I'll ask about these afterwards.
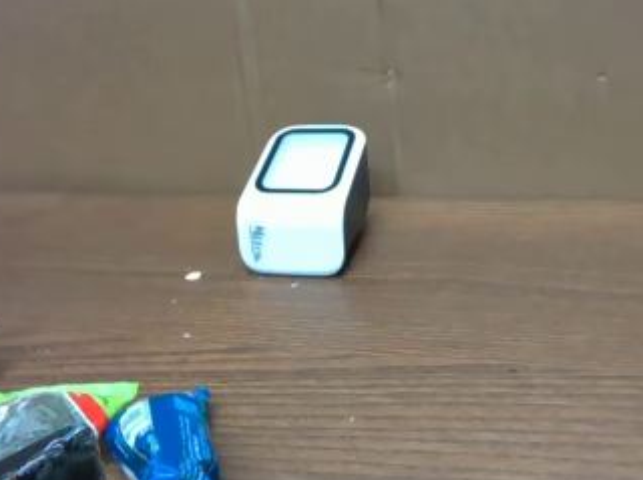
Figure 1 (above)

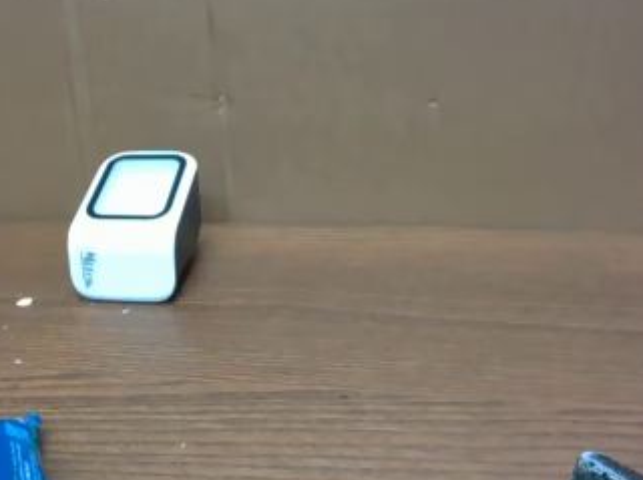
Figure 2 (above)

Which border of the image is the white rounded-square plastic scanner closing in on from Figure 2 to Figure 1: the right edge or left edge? right edge
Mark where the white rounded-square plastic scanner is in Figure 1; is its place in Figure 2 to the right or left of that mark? left
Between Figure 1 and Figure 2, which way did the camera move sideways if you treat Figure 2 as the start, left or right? left
